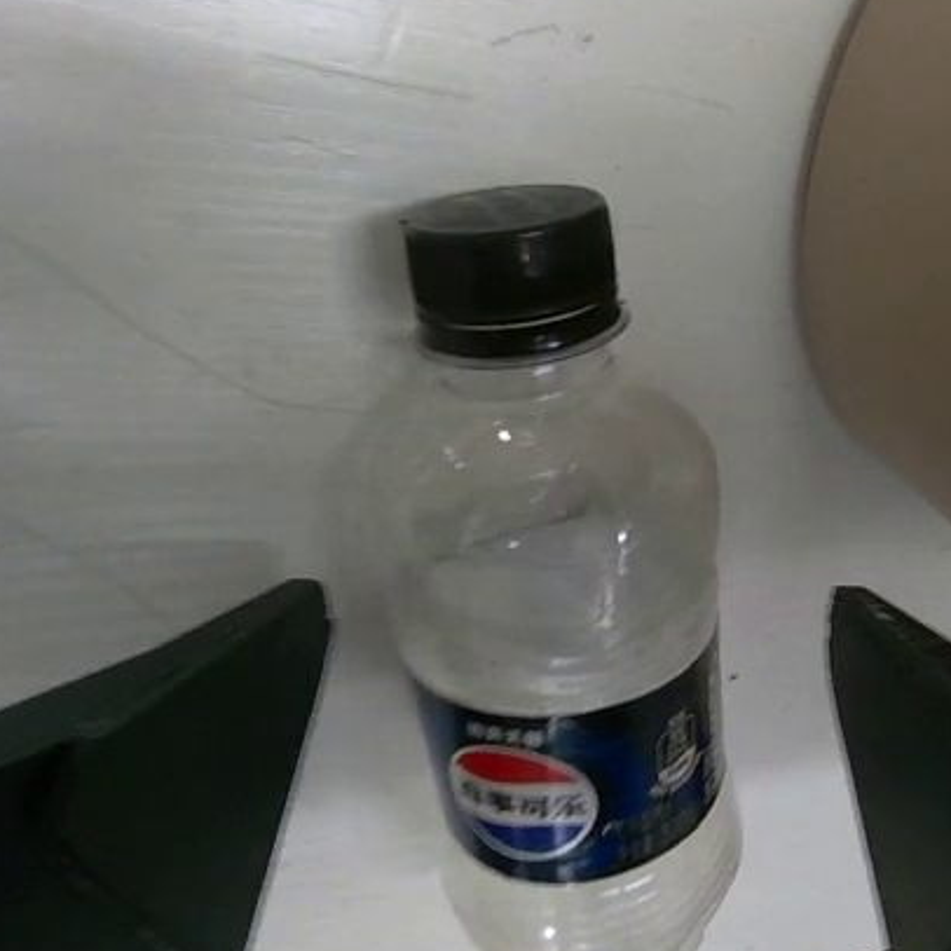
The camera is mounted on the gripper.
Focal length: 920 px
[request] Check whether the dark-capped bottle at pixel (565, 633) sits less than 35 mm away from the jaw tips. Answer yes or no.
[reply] Yes.
